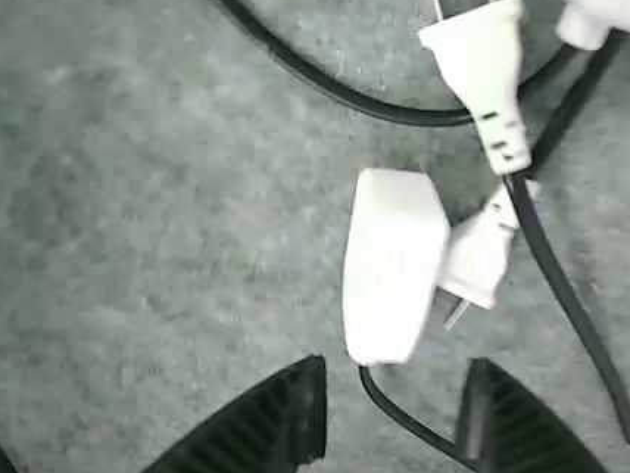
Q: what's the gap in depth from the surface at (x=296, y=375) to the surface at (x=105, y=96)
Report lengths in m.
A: 0.067
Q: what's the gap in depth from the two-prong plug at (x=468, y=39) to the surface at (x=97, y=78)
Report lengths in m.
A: 0.029
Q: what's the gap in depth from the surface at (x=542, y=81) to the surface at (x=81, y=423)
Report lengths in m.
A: 0.075
